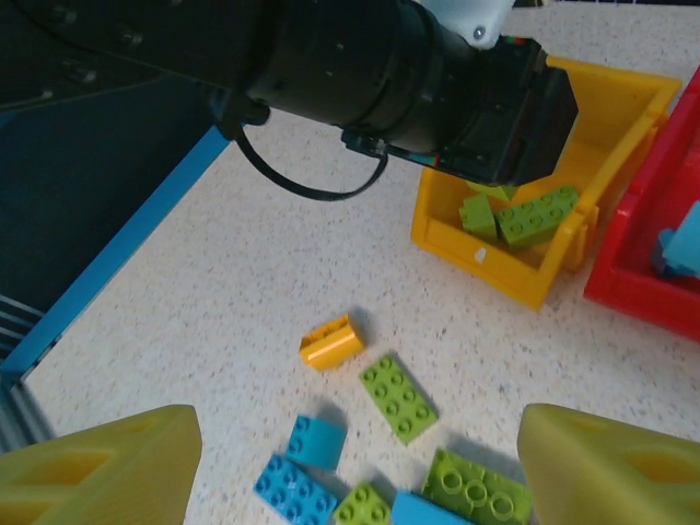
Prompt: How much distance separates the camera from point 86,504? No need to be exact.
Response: 2 in

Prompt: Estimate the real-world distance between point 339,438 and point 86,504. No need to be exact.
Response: 11 in

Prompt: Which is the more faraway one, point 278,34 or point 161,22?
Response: Point 278,34

